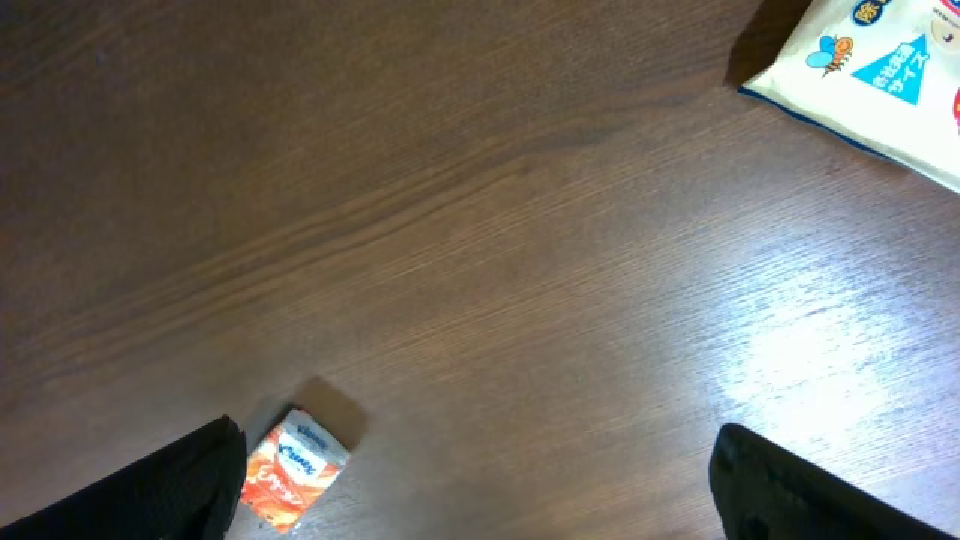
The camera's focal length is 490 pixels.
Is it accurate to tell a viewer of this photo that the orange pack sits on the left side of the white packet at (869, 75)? yes
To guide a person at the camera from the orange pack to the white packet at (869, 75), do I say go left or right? right
